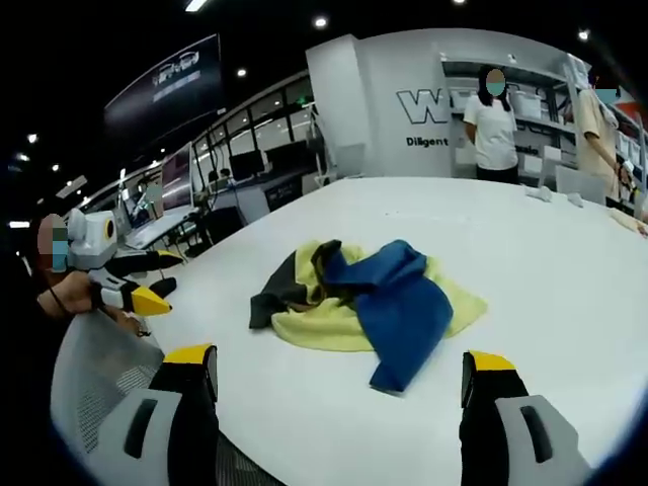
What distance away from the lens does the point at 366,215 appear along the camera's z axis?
2.013 feet

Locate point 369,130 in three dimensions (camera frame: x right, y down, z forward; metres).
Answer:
(0.392, -1.458, 2.198)

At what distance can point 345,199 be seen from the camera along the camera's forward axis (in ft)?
2.630

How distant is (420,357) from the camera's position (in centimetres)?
18.4

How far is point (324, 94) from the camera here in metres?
2.169

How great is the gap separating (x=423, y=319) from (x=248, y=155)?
10.203 feet

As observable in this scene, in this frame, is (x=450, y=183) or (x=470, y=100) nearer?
(x=450, y=183)

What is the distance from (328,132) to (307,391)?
2.766 metres

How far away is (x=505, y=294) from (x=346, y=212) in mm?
515

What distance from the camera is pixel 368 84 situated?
6.749 ft

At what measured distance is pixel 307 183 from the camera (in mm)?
2507

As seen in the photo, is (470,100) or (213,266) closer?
(213,266)

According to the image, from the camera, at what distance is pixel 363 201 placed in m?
0.739

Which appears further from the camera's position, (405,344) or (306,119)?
(306,119)

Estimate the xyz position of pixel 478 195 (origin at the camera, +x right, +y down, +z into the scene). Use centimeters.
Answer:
(52.5, -21.4, 64.2)

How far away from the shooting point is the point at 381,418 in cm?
14.9

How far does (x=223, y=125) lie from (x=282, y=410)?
5.654 meters
